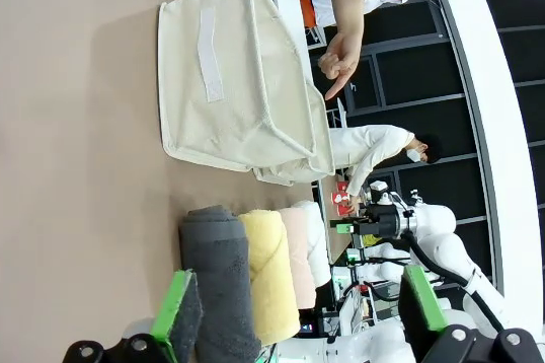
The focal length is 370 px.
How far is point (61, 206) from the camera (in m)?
0.254
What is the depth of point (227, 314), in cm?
38.4
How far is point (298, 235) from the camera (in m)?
0.742
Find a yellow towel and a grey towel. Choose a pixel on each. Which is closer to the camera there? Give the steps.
Yellow towel: pixel (276, 311), depth ≈ 55.4 cm
Grey towel: pixel (212, 234), depth ≈ 39.7 cm
Depths: 39.7 < 55.4
Answer: grey towel
